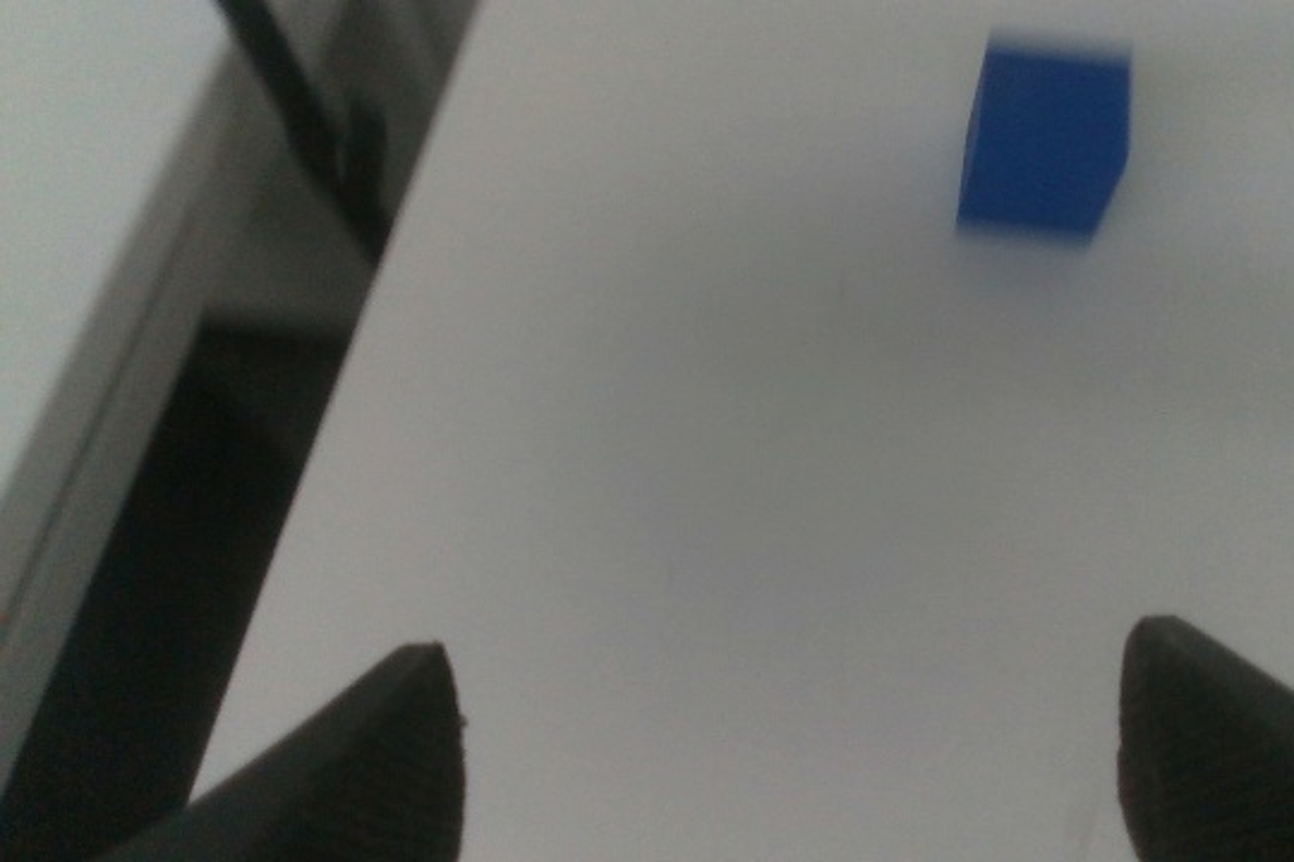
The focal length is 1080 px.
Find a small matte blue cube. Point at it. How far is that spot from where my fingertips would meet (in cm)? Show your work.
Where the fingertips would meet: pixel (802, 714), depth ≈ 11.9 cm
Small matte blue cube: pixel (1045, 154), depth ≈ 34.4 cm
Forward = object depth − fingertip depth = 34.4 − 11.9 = 22.5 cm
Right of the fingertips ≈ 8.4 cm
Down from the fingertips ≈ -11.9 cm
Total distance = √(forward² + right² + down²) = √(22.5² + 8.4² + (-11.9)²) = 26.8 cm
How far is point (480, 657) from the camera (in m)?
0.328
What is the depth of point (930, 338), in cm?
37.5
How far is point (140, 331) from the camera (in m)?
0.404
